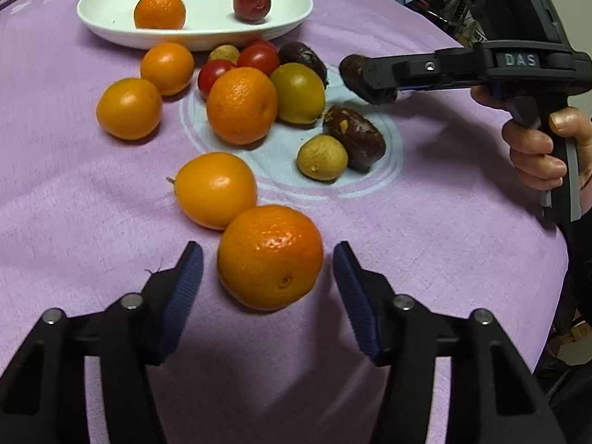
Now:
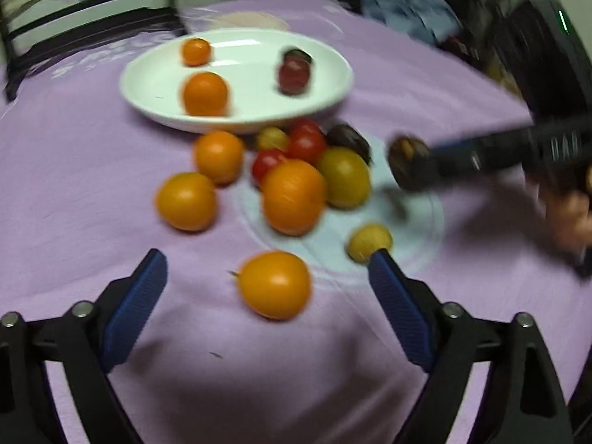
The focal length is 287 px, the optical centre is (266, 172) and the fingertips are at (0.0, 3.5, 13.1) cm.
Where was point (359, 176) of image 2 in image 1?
[313, 89]
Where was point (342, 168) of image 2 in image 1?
[294, 79]
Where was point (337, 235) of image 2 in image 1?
[288, 150]
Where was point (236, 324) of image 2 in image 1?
[172, 234]
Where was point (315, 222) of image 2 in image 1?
[264, 135]
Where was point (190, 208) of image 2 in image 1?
[131, 114]
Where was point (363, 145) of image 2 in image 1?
[318, 65]
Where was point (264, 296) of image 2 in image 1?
[201, 201]
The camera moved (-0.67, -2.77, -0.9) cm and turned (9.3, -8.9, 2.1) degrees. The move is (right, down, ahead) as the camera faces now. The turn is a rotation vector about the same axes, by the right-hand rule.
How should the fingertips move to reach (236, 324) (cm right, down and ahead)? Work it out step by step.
Match in image 1: (172, 234)
Lens distortion: too large to triangulate
Depth by eye ≈ 13.6 cm
Right of the camera ≈ -1.6 cm
Down from the camera ≈ 8.0 cm
From the fingertips = (right, down, depth) − fingertips = (-1.6, 8.0, 13.6) − (0.0, 3.5, 13.1) = (-1.6, 4.5, 0.5) cm
If I closed now, would that point be between the fingertips? no
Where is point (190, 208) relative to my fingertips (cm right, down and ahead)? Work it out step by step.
Match in image 1: (131, 114)
Lens distortion: too large to triangulate
Depth by eye ≈ 16.4 cm
Right of the camera ≈ -4.5 cm
Down from the camera ≈ 2.1 cm
From the fingertips = (right, down, depth) − fingertips = (-4.5, 2.1, 16.4) − (0.0, 3.5, 13.1) = (-4.5, -1.4, 3.3) cm
If I closed now, would that point be between the fingertips? no
